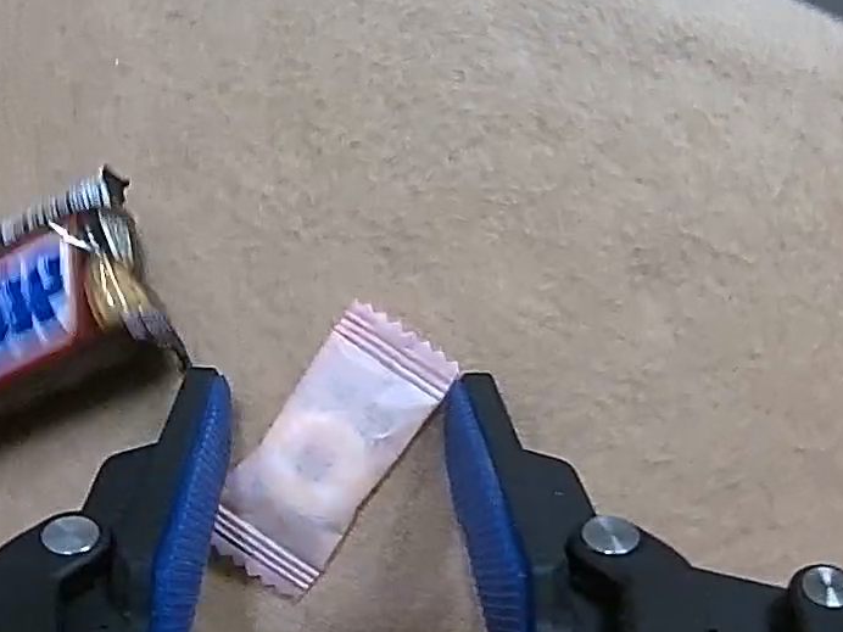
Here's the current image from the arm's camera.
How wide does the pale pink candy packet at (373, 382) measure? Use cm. It's about 2.0 centimeters across.
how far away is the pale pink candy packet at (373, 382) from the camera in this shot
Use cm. Roughly 12.3 centimeters from the viewpoint.
